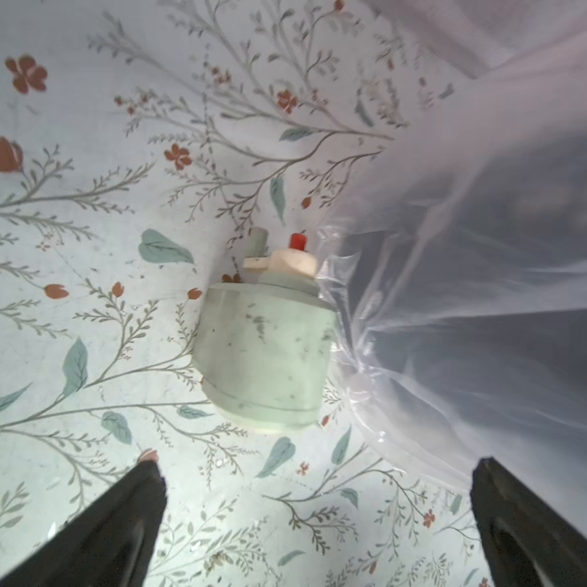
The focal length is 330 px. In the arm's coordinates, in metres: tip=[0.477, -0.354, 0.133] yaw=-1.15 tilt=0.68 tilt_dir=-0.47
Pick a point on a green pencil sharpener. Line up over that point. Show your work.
Green pencil sharpener: pixel (265, 351)
Where the gripper would land: (261, 410)
Offset right in the picture ≈ 0.004 m
Offset up in the picture ≈ 0.022 m
Picture right, in the arm's axes = (cos(yaw), sin(yaw)) = (cos(-1.15), sin(-1.15)) = (0.408, -0.913)
Picture up, in the arm's axes = (-sin(yaw), cos(yaw)) = (0.913, 0.408)
Move = offset right · picture right + offset up · picture up = 0.004 · (0.408, -0.913) + 0.022 · (0.913, 0.408) = (0.022, 0.005) m
Goal = tip + move = (0.477, -0.354) + (0.022, 0.005) = (0.499, -0.349) m
Length of the move = √(0.022² + 0.005²) = 0.023 m
Lined up already (within 0.02 m)? 0.023 ≥ 0.02, so no
